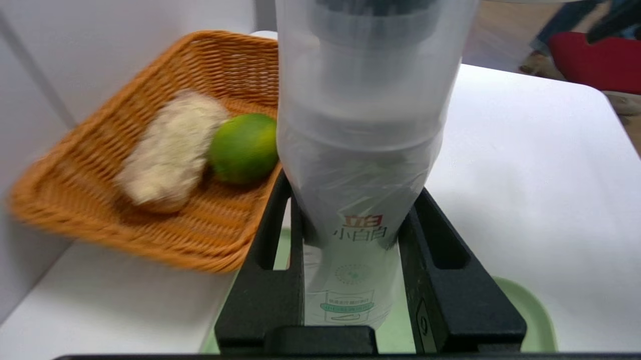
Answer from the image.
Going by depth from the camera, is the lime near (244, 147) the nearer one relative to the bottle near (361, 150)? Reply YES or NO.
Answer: NO
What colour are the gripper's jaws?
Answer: The gripper's jaws are black.
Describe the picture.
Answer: A black gripper holds a pale, translucent bottle above a green surface on a white table, beside a woven basket holding a green round fruit and a whitish, bumpy item.
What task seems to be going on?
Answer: Gripping a bottle over a table
